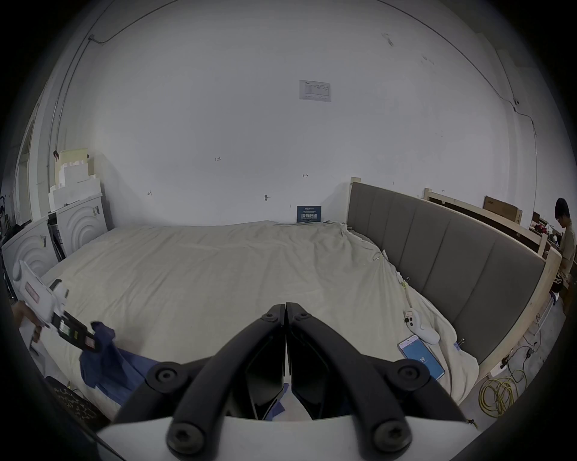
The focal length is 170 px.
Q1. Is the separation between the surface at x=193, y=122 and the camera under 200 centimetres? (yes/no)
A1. Yes.

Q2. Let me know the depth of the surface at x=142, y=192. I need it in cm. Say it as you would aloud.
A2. One hundred six centimetres.

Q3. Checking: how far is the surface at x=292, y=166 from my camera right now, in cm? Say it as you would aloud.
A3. One hundred twelve centimetres.

